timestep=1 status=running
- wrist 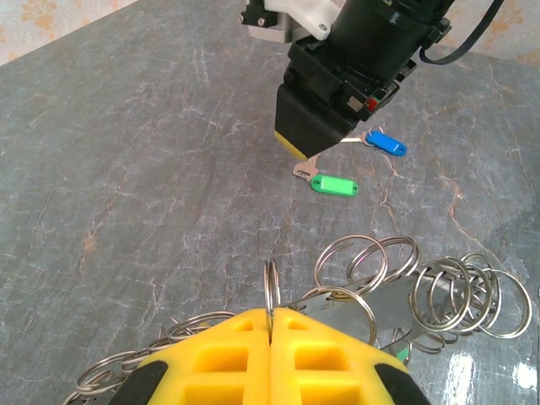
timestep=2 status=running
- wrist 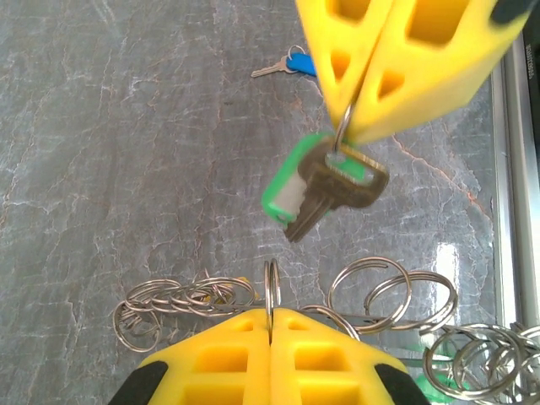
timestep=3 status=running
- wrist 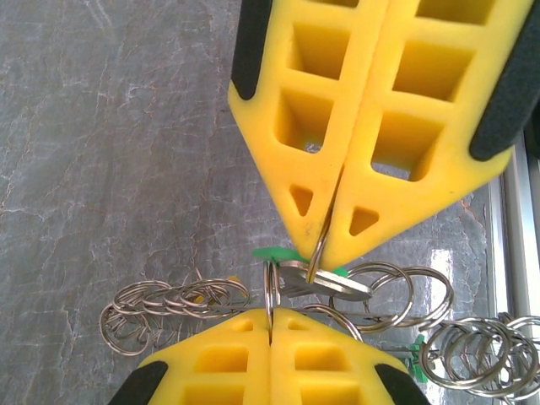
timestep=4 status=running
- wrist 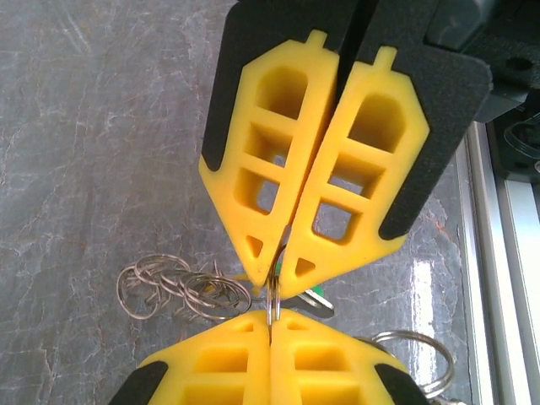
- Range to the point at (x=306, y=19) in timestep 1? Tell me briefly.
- I'd estimate 22.0 centimetres.
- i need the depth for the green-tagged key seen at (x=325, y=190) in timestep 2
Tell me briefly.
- About 9.9 centimetres.
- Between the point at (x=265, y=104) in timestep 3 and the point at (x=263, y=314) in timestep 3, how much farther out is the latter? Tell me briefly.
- Estimated 2.4 centimetres.
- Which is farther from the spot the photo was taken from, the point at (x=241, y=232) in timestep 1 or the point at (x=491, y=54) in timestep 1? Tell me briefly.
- It's the point at (x=491, y=54) in timestep 1.
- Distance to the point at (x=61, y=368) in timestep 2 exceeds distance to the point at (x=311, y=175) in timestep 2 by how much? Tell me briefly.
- Roughly 11.7 centimetres farther from the camera.
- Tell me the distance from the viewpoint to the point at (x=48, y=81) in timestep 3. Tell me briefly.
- Maybe 34.7 centimetres.
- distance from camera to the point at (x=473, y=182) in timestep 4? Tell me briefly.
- I'd say 28.7 centimetres.
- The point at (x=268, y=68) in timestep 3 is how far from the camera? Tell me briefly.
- About 6.1 centimetres.
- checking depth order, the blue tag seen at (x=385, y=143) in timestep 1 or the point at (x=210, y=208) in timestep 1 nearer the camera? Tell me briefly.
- Should be the point at (x=210, y=208) in timestep 1.
